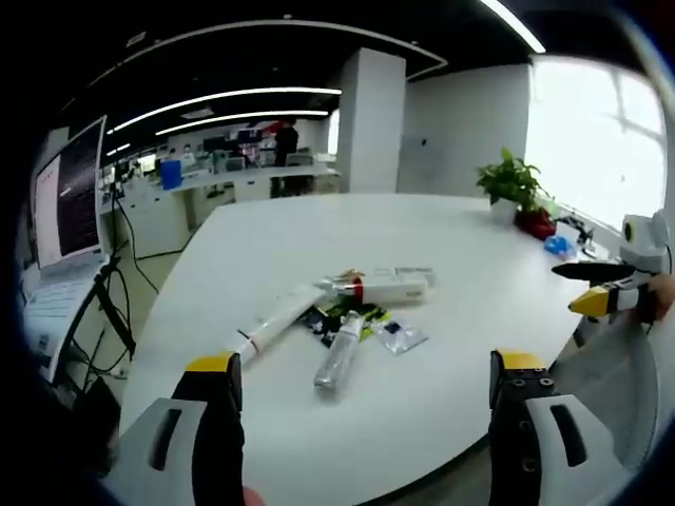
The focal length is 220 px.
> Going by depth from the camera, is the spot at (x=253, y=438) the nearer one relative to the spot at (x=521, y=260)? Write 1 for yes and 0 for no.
1
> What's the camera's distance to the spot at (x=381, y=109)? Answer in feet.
7.8 feet.
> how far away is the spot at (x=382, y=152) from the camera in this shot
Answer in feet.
8.9 feet.
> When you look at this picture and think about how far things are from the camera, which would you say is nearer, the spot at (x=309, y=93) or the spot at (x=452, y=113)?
The spot at (x=452, y=113).
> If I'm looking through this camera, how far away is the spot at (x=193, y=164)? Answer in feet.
13.0 feet.
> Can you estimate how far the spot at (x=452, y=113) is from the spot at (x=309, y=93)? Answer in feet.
13.0 feet.
